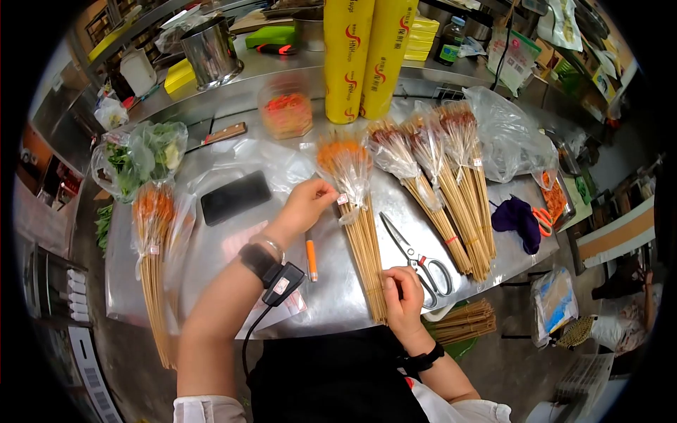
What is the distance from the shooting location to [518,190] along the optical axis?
1.673 feet

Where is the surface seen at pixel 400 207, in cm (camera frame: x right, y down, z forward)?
(12.5, -1.4, 45.9)

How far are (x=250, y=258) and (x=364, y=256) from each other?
0.20 meters

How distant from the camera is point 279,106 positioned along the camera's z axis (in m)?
0.47

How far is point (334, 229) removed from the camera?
43.5cm

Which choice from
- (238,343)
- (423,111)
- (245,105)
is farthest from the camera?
(245,105)

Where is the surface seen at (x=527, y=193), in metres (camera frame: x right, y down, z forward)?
(0.610, -0.067, 0.515)

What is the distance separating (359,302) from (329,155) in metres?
0.29

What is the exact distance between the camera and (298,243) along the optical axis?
0.42 m

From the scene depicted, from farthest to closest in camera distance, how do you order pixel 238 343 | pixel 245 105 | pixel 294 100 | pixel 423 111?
pixel 245 105 → pixel 294 100 → pixel 423 111 → pixel 238 343

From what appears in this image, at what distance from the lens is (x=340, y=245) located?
422 millimetres

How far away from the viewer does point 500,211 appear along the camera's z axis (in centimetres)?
45.3

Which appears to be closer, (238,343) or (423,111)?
(238,343)

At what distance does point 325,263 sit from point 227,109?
1.738 ft

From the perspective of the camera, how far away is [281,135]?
0.48 m

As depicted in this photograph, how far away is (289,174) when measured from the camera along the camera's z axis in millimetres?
469

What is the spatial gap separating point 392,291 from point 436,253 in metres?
0.15

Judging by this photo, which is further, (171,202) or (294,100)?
(294,100)

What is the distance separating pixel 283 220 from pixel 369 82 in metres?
0.36

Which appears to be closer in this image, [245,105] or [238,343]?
[238,343]

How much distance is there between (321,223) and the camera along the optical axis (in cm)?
44.0

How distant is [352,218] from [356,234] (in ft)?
0.10

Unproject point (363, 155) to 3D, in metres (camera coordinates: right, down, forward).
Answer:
(0.042, -0.122, 0.436)
